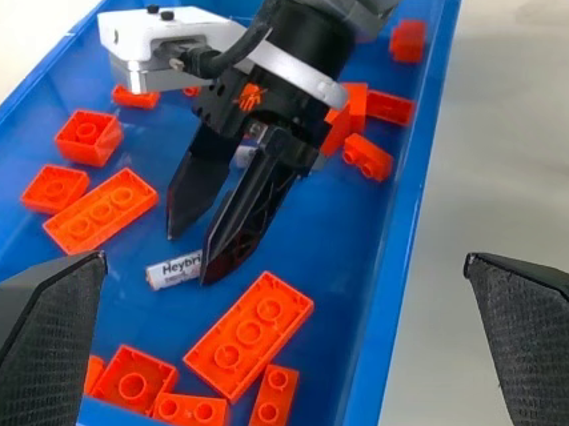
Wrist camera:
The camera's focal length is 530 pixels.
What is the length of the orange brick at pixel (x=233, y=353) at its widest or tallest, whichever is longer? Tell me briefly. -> Around 5.8 cm, longest side.
